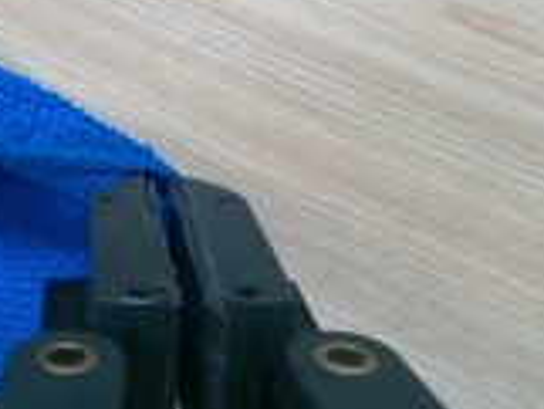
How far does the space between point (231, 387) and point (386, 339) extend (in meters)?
0.080

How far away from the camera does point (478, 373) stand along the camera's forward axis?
0.152 meters

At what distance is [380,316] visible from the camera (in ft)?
0.513

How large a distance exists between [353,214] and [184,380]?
0.289ft

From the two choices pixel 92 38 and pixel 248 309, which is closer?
pixel 248 309

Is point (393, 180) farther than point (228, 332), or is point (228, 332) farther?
point (393, 180)

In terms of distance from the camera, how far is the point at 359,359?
7.4cm

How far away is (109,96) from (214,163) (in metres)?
0.033

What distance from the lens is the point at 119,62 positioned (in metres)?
0.186

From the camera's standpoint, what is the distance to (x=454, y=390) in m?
0.150

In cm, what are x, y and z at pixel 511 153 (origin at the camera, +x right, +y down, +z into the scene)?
(5.1, -1.1, 18.0)

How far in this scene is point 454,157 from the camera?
17.9 cm

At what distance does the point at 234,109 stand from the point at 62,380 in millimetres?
123

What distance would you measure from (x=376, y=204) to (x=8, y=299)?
0.084m

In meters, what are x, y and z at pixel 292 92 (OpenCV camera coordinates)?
(0.004, -0.027, 0.185)

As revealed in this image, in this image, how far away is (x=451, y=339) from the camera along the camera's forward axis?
155 mm

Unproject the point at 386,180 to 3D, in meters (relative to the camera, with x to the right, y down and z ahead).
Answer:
(0.024, -0.005, 0.174)

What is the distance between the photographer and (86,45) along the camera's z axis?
0.617ft

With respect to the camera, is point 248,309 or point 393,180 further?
point 393,180

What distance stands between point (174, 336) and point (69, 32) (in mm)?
135

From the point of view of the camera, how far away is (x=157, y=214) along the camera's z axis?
0.316 feet
